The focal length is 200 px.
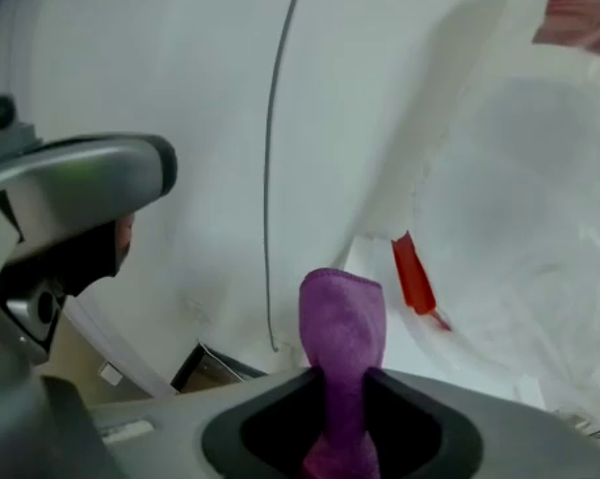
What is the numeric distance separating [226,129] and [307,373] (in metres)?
0.340

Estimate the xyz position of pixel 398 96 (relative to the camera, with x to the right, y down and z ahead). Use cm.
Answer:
(10.8, -17.8, 19.7)

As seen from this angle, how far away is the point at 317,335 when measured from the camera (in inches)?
4.11

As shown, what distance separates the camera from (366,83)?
0.205 metres

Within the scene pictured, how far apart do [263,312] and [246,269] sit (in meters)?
0.130

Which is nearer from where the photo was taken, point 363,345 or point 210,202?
point 363,345

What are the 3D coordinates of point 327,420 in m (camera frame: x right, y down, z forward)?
(0.010, 0.098, 0.082)

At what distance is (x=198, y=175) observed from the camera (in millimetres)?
356

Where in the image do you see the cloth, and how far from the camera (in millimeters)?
(342, 326), 101 millimeters

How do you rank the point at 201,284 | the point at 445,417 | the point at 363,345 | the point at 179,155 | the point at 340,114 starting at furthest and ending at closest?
the point at 201,284
the point at 179,155
the point at 340,114
the point at 363,345
the point at 445,417

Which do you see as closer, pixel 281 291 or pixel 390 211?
pixel 390 211

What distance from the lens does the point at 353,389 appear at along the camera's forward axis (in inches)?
3.29

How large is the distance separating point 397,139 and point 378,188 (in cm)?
6.8

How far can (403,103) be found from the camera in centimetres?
19.8

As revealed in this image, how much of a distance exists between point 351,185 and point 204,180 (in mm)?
262

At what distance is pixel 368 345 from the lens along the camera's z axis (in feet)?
0.310

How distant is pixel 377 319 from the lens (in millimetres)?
106

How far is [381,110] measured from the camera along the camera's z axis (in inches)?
8.38
